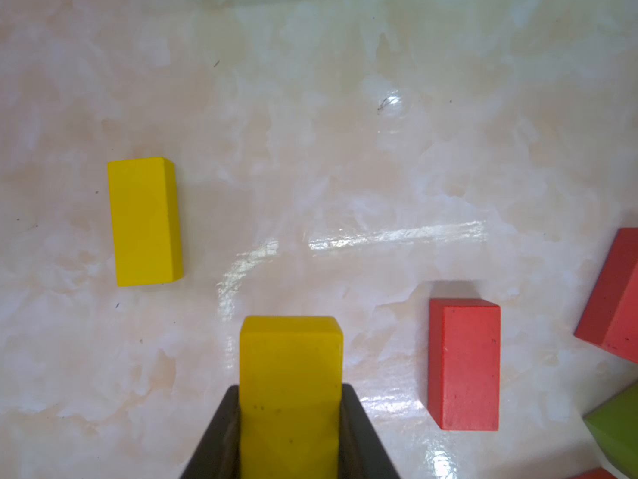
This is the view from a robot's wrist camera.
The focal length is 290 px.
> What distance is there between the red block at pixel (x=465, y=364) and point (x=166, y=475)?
17.3 cm
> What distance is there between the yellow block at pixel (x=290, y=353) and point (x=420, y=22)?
17.3 cm
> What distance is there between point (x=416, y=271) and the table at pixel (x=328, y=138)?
8.4 cm
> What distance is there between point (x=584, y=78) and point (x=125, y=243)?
25.5 cm
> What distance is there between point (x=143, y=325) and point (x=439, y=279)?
16.7 cm
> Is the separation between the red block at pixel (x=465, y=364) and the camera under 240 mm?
yes
